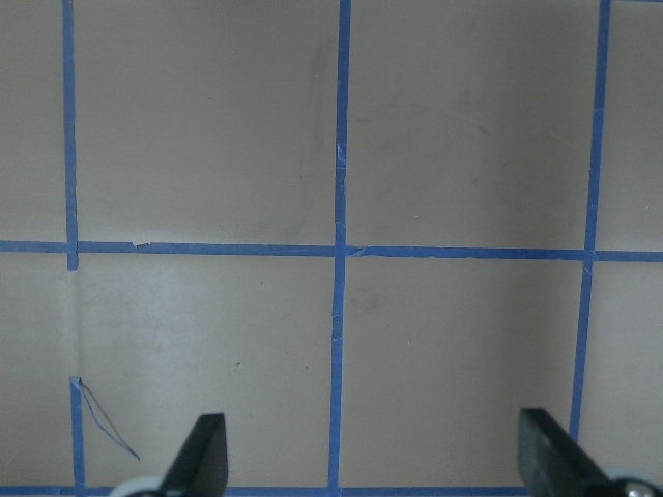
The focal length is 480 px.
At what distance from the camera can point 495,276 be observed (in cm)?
46.1

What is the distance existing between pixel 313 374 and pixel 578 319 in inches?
10.36

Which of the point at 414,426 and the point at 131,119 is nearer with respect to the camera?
the point at 131,119

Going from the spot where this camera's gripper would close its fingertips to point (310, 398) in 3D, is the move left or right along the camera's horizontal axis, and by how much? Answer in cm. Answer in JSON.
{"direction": "left", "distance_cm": 3.4}

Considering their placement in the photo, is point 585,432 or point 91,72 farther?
point 585,432

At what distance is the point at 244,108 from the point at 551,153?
0.941ft

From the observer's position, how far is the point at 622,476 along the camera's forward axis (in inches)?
19.20

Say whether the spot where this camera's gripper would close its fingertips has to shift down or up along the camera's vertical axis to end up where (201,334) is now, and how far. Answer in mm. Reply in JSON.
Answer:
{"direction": "down", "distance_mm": 24}

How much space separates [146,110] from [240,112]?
3.31 inches

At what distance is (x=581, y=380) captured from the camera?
1.559ft

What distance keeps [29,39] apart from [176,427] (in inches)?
14.89

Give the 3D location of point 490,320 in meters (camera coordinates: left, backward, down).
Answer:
(-0.151, -0.465, 0.069)

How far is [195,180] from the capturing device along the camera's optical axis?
1.446ft

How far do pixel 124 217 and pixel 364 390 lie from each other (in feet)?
0.912

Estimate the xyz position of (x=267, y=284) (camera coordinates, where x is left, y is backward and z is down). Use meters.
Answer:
(0.062, -0.453, 0.034)

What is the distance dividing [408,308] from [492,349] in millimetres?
93

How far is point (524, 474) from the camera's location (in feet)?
0.460

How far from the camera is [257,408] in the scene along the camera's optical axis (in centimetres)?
46.6

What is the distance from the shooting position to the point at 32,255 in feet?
1.452

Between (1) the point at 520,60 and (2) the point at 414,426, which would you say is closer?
(1) the point at 520,60

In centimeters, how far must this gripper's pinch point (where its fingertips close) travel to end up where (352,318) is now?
30.0

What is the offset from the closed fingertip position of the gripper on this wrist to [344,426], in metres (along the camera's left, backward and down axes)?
(0.001, -0.311, 0.116)

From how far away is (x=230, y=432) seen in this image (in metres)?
0.467

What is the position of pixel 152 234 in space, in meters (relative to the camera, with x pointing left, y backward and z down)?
(0.167, -0.445, -0.013)

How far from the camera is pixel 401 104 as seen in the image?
440 mm
